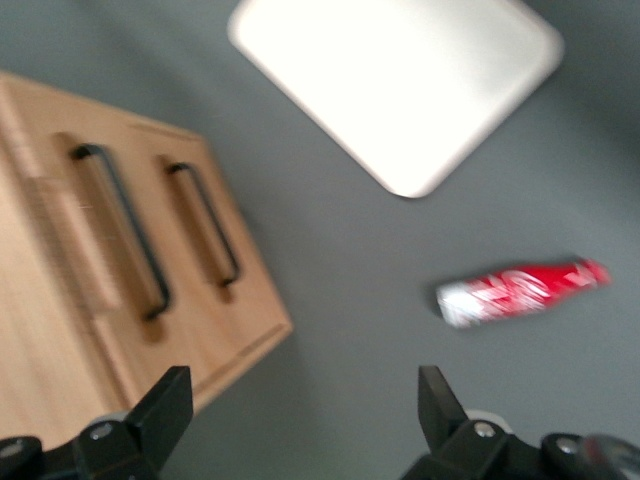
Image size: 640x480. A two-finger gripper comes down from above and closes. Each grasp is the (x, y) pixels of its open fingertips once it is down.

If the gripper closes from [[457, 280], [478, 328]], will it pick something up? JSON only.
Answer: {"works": false, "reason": "off_balance"}

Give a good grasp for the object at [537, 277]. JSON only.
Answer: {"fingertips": [[510, 263], [526, 314]]}

